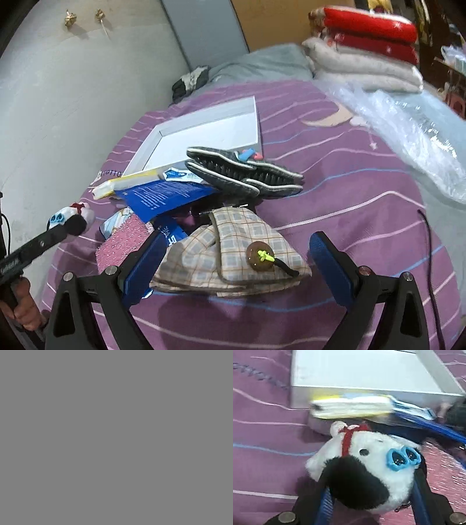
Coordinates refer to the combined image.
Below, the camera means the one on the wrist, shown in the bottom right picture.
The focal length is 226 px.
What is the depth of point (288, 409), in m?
0.257
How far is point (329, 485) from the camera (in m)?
0.106
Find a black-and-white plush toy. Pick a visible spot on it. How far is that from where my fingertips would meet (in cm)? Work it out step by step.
Where the fingertips would meet: at (370, 477), depth ≈ 13.1 cm
Black-and-white plush toy: at (364, 461), depth ≈ 11.0 cm
Forward = object depth - fingertip depth = 11.0 - 13.1 = -2.1 cm
Right of the fingertips ≈ -0.3 cm
Down from the fingertips ≈ -1.4 cm
Straight-line distance = √(forward² + right² + down²) = √((-2.1)² + (-0.3)² + (-1.4)²) = 2.5 cm
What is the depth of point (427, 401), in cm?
31.8
